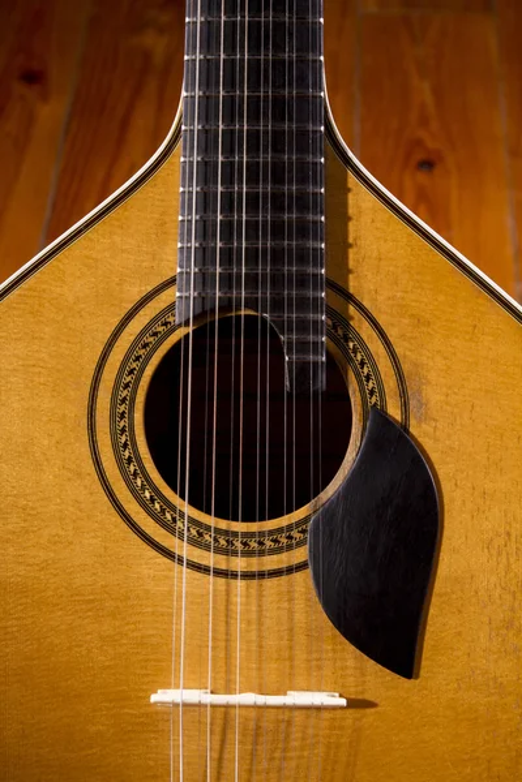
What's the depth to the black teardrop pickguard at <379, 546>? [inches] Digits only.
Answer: 24.2
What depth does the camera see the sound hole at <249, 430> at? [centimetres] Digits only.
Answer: 73.5
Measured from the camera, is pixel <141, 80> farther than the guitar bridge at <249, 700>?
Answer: yes
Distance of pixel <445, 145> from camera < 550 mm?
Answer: no
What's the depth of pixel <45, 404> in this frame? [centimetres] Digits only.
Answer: 62.3
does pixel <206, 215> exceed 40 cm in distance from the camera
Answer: yes
